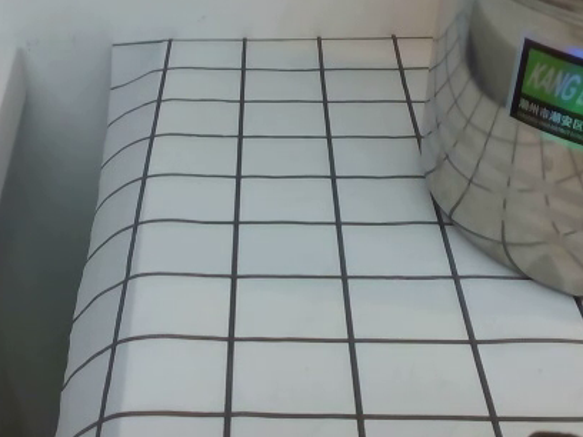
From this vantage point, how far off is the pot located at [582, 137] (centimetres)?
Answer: about 32.0 centimetres
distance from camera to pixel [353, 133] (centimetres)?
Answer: about 43.2 centimetres
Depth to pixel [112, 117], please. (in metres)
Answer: about 0.444 metres
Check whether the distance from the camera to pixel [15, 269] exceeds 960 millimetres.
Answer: no
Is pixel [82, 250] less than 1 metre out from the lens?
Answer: yes
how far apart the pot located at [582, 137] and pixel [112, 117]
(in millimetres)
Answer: about 233 millimetres
